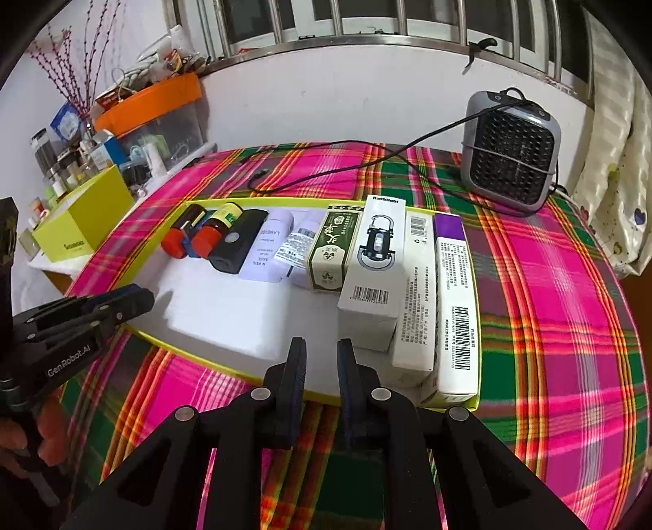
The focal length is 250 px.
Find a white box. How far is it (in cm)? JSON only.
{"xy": [370, 302], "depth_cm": 12.4}
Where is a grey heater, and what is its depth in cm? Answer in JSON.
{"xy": [510, 151], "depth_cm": 19.1}
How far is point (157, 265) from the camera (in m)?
0.222
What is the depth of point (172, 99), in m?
0.367
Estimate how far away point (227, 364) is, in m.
0.154
